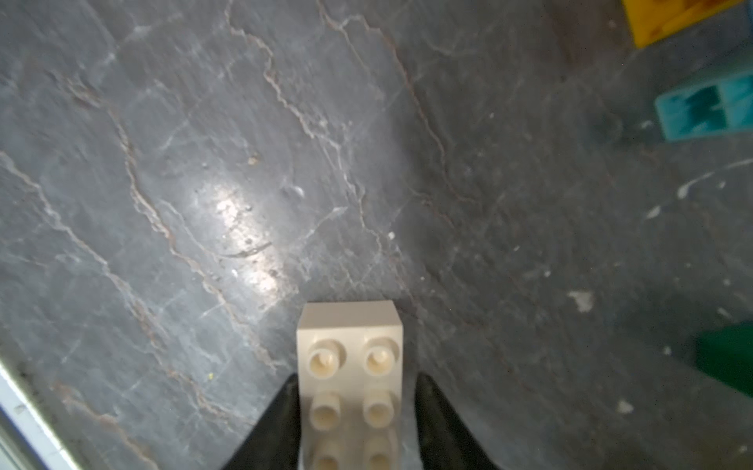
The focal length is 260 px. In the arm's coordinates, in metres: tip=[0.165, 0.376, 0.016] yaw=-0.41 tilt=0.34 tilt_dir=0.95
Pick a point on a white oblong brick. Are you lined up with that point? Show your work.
White oblong brick: at (350, 357)
Spot straight below the gripper: (364, 385)
Offset right in the picture ≈ -0.006 m
Offset up in the picture ≈ 0.020 m
Picture right, in the arm's axes = (cos(yaw), sin(yaw)) = (cos(-0.41), sin(-0.41)) = (0.917, -0.399)
Picture up, in the arm's axes = (-sin(yaw), cos(yaw)) = (0.399, 0.917)
Move = offset right · picture right + offset up · picture up = -0.006 · (0.917, -0.399) + 0.020 · (0.399, 0.917) = (0.002, 0.021) m
Target = tip + move = (0.165, 0.376) + (0.002, 0.021) = (0.167, 0.397) m
Distance to move = √(0.002² + 0.021²) = 0.021 m
Lined up (within 0.02 m)? 0.021 ≥ 0.02, so no
